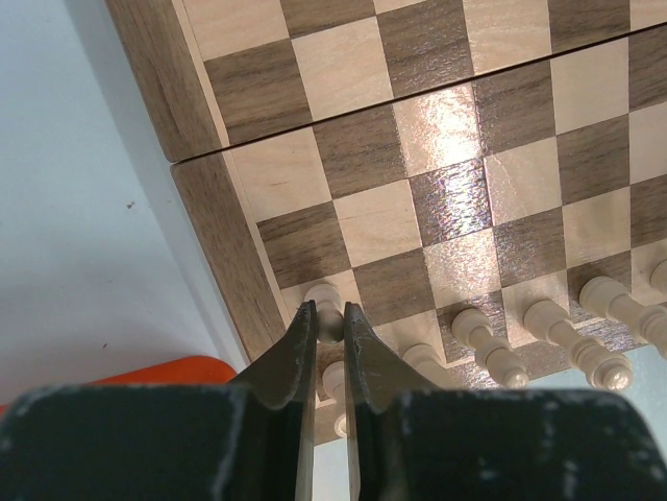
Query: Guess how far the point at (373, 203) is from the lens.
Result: about 0.159 m
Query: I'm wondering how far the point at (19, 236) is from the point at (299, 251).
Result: about 0.121 m
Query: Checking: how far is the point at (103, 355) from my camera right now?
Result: about 0.194 m
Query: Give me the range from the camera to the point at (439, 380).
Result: about 0.169 m
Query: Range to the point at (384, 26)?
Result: about 0.140 m
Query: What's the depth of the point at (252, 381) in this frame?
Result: about 0.078 m
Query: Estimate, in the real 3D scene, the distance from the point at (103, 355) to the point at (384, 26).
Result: about 0.189 m
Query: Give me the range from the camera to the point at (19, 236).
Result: about 0.172 m
